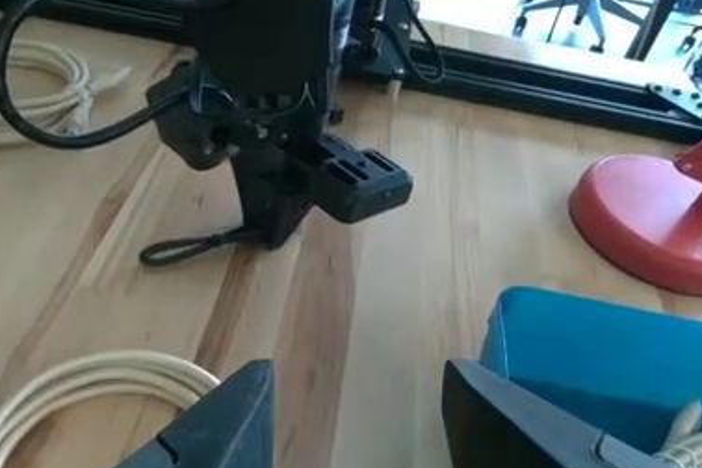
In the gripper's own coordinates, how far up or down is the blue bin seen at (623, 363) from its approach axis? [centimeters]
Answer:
Shift 11.6 cm down.
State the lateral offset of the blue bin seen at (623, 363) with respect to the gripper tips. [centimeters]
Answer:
About 17.5 cm to the right.
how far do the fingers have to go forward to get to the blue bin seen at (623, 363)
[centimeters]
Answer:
I'd say 22.0 cm.
